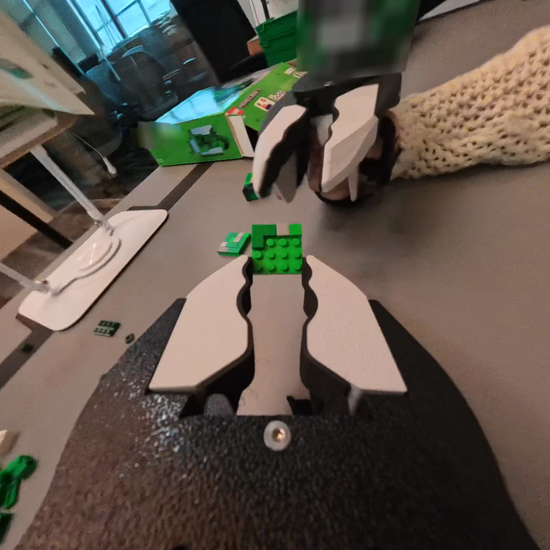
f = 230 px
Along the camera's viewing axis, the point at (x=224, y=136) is 402 millimeters out.
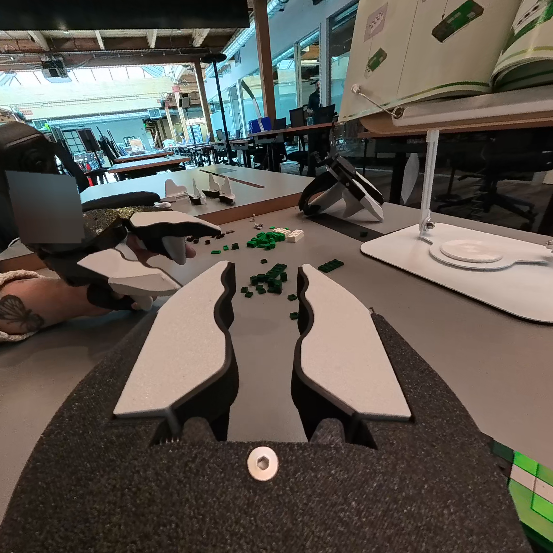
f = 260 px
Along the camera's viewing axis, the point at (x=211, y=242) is 481 millimeters out.
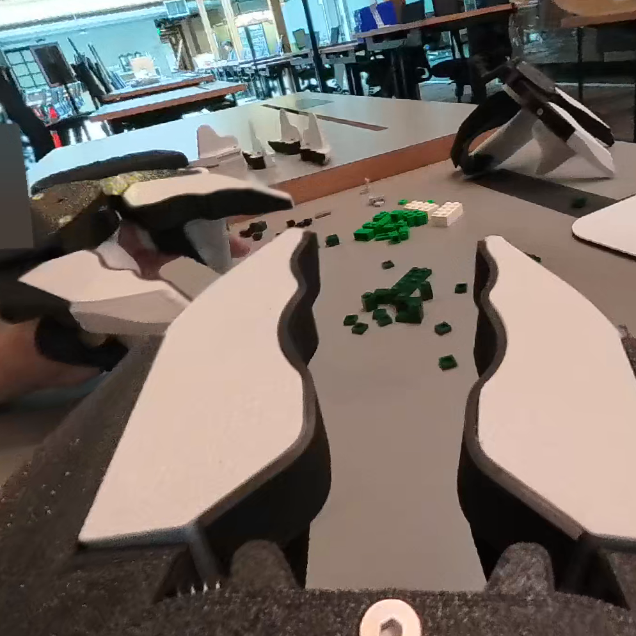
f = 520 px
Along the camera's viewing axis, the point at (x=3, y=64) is 3562 millimeters out.
